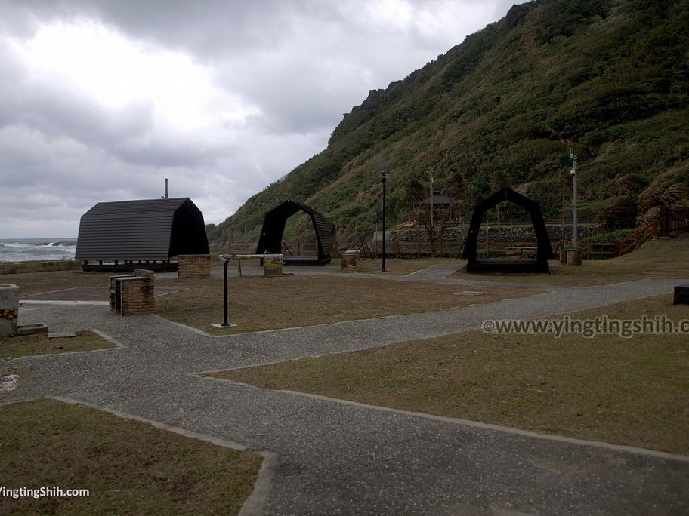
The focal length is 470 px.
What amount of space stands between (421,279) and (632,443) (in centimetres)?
1394

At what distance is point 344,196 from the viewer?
65510 millimetres

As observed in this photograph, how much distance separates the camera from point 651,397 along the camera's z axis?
453cm

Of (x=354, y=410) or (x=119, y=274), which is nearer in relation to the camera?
(x=354, y=410)

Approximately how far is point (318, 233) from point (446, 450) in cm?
2349

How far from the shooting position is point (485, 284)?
1544 centimetres

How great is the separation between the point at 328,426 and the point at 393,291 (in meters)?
9.96

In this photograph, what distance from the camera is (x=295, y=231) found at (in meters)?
61.1

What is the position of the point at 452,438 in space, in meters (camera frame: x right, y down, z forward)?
(0.86, 1.44, 3.73)

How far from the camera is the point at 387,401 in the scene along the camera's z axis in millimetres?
4625

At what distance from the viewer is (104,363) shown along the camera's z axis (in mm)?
6182

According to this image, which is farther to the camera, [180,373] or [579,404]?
[180,373]

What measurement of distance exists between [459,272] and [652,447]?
16729mm

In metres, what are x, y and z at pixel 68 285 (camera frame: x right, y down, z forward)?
(-9.89, 0.99, 16.56)

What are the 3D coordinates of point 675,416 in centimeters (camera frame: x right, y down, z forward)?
(284, 136, 405)

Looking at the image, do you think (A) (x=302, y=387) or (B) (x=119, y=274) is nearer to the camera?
(A) (x=302, y=387)

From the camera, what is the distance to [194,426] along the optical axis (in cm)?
406

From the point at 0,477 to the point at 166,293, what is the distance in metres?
10.7

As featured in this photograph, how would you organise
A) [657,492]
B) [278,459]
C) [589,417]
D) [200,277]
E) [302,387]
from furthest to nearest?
[200,277]
[302,387]
[589,417]
[278,459]
[657,492]

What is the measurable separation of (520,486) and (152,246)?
23087 mm

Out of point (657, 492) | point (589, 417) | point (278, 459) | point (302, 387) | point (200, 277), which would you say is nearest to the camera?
point (657, 492)

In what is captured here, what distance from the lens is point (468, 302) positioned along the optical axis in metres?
11.3

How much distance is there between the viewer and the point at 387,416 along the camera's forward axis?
4.23 metres
